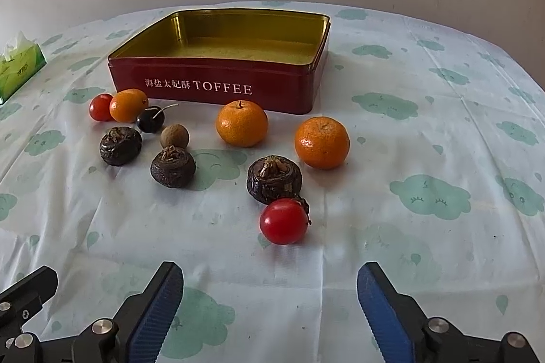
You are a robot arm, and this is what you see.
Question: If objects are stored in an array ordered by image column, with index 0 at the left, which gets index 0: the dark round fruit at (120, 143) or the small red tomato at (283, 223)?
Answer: the dark round fruit

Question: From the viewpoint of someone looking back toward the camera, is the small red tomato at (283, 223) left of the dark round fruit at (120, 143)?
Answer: yes

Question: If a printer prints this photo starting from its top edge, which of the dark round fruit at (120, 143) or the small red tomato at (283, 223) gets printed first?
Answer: the dark round fruit

